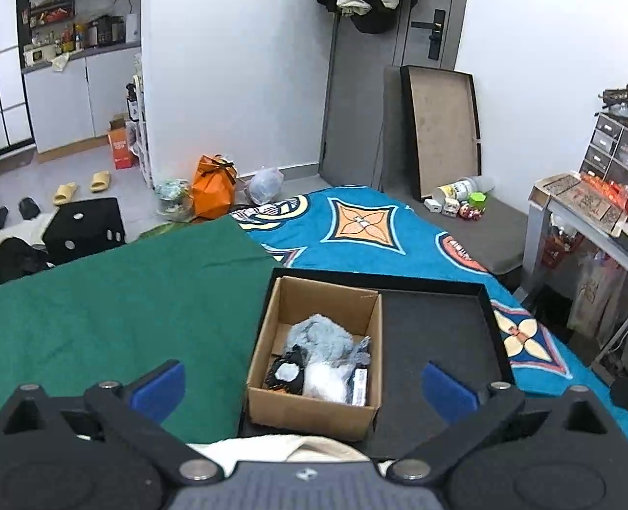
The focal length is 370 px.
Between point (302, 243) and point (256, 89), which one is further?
point (256, 89)

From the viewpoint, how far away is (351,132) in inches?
63.95

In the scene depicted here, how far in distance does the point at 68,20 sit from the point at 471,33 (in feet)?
8.40

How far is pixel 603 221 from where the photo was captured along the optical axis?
493 millimetres

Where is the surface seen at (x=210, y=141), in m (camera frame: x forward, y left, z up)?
(1.556, 0.468, 0.520)

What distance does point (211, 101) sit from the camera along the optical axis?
1452 mm

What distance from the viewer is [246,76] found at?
144.6 centimetres

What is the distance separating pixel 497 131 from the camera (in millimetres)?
1004

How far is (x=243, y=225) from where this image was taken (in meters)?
0.75

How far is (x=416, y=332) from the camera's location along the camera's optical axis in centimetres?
54.5

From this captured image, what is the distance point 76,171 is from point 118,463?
7.708ft

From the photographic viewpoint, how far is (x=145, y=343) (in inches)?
19.34

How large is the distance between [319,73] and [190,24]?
2.154ft

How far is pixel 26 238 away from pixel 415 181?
149.1cm

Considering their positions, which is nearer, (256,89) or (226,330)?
(226,330)

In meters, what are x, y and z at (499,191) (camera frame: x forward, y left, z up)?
(1.064, -0.601, 0.213)

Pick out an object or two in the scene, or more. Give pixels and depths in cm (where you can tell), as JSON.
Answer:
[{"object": "brown cardboard box", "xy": [260, 381]}, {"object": "cream fabric", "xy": [271, 446], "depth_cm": 32.0}, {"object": "blue patterned blanket", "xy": [372, 229], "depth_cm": 77.3}, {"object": "green cloth", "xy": [89, 312], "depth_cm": 52.7}, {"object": "shallow black tray", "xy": [436, 341], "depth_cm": 53.2}]

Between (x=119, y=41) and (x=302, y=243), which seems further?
(x=119, y=41)
